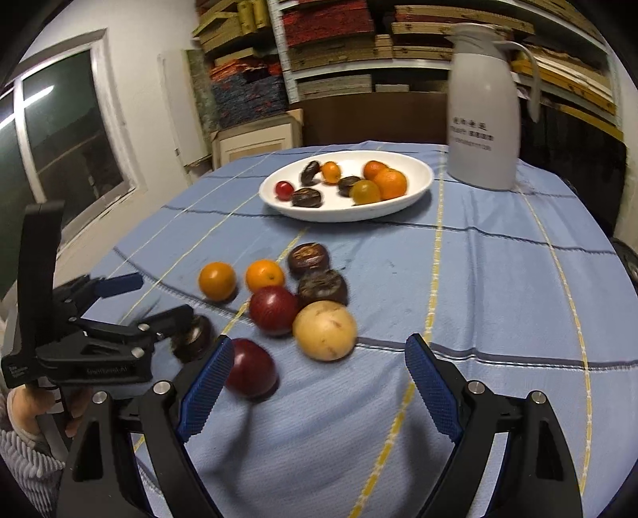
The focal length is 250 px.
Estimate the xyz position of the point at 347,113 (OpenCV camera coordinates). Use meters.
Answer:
(0.132, -0.770, 1.011)

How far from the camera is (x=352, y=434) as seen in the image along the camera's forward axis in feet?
0.389

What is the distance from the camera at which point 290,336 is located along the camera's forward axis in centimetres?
18.3

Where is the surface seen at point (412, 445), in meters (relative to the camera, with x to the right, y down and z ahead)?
(0.052, 0.098, 0.106)

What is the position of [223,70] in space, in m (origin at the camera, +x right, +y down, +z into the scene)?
(-0.635, -1.307, 1.099)

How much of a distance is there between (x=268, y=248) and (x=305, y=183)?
0.158 m

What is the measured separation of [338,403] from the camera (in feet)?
0.446

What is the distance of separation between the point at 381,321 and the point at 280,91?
1.450m

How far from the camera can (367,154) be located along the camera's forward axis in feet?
1.374

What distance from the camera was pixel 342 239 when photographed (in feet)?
0.886

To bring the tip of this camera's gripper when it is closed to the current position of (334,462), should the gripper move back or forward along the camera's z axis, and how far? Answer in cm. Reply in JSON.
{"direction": "back", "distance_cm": 2.3}

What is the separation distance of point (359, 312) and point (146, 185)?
1.448 meters

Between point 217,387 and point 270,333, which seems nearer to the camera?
point 217,387

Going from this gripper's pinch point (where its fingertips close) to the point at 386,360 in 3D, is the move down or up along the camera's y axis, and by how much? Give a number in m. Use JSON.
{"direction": "down", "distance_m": 0.023}

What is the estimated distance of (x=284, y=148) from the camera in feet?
3.899

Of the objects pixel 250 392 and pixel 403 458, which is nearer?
pixel 403 458

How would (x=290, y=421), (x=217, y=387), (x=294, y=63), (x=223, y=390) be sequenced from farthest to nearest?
(x=294, y=63)
(x=223, y=390)
(x=290, y=421)
(x=217, y=387)

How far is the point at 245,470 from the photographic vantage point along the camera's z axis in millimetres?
105

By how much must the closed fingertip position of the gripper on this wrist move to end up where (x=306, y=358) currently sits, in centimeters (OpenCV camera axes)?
(-1.1, 2.5, 3.8)

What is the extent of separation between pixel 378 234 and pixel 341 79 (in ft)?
3.772

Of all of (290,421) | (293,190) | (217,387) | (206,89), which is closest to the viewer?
(217,387)

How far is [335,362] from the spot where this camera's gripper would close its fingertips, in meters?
0.041

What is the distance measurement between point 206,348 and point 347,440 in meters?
0.126

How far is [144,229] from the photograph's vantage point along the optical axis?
0.430 meters

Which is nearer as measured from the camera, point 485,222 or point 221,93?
point 485,222

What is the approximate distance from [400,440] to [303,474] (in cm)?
5.8

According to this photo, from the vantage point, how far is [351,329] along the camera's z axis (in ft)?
0.505
